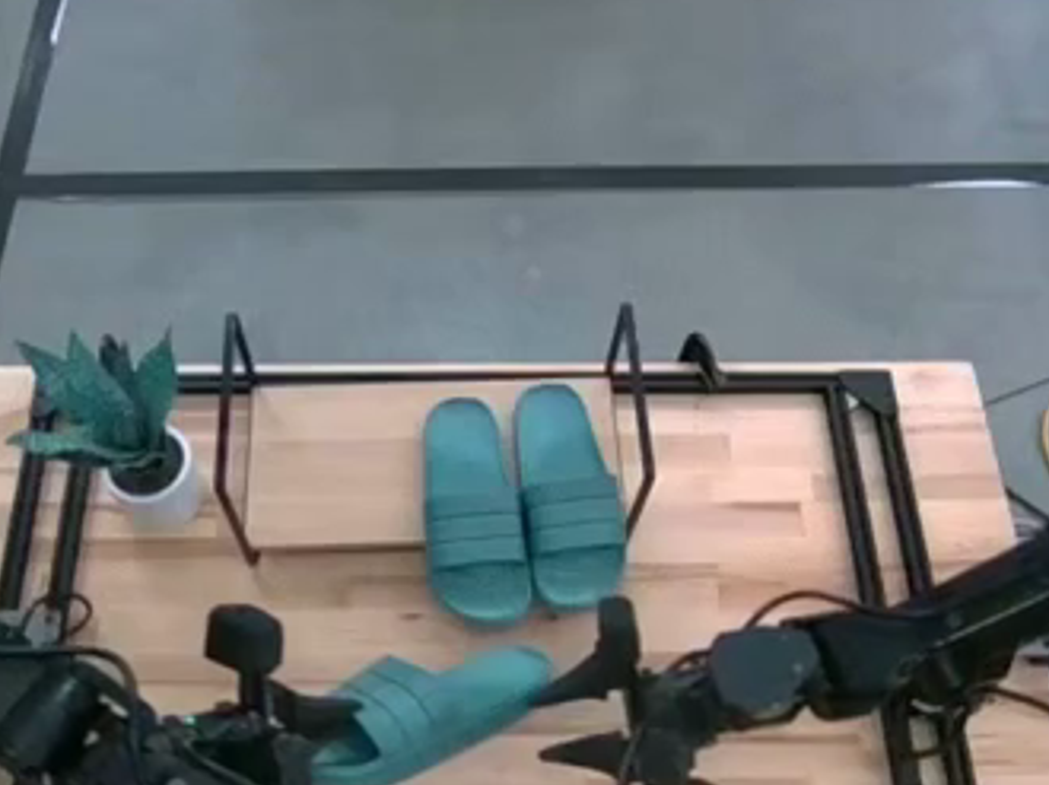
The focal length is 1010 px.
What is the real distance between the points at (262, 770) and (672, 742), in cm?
29.8
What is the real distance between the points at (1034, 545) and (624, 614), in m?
0.286
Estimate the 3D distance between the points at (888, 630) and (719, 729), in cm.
14.5
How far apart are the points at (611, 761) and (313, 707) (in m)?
0.250
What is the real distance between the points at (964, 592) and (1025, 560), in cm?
4.5
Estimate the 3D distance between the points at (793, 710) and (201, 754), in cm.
44.4
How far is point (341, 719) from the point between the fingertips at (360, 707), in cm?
2.4
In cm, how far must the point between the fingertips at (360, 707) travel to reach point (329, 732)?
3.7
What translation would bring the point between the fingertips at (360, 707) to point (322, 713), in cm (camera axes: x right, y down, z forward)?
-2.6, -0.1, -3.3
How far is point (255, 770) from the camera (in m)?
0.658
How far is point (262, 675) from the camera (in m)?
0.692
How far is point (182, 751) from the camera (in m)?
0.671
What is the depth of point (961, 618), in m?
0.723
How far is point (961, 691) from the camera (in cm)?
89.1
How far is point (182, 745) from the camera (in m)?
0.673
